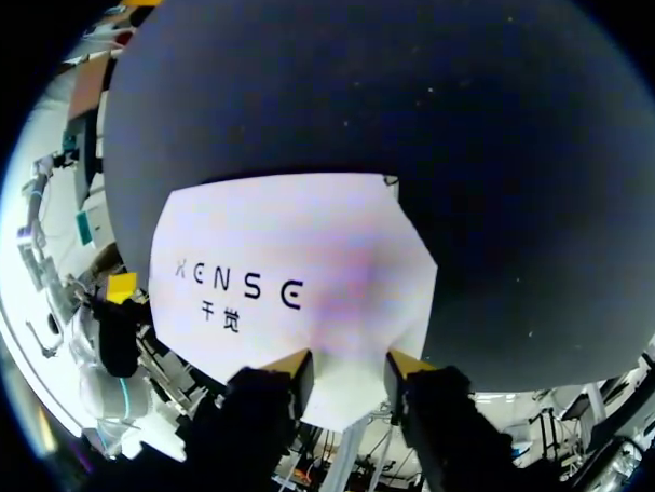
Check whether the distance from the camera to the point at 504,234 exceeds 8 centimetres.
yes

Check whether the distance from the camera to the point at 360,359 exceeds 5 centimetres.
yes

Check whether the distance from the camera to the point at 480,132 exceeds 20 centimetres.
no

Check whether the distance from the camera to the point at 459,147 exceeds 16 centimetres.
no

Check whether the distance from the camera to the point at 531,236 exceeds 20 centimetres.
no

